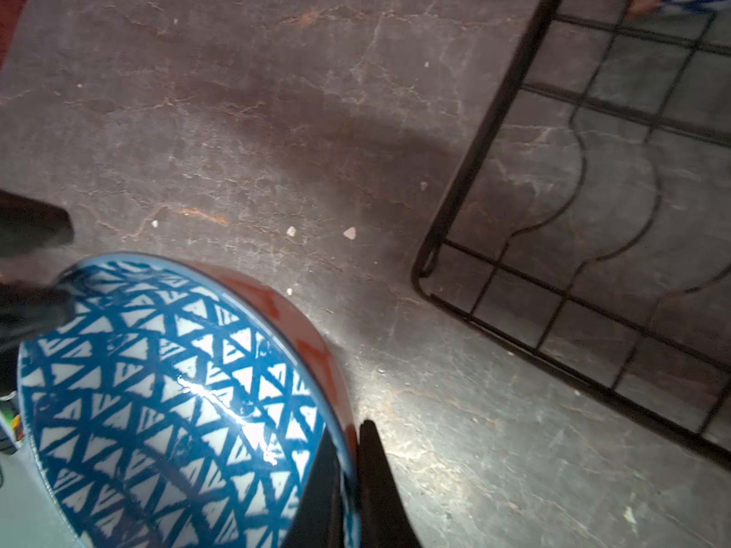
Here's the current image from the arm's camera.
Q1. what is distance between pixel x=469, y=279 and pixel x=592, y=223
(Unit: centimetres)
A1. 7.3 centimetres

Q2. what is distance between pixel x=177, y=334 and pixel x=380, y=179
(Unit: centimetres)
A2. 15.8 centimetres

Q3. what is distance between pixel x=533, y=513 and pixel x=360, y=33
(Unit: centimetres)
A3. 31.9 centimetres

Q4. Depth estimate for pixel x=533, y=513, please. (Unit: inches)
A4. 7.5 inches

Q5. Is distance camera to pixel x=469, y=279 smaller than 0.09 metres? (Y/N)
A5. N

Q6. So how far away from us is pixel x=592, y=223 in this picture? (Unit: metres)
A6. 0.187 metres

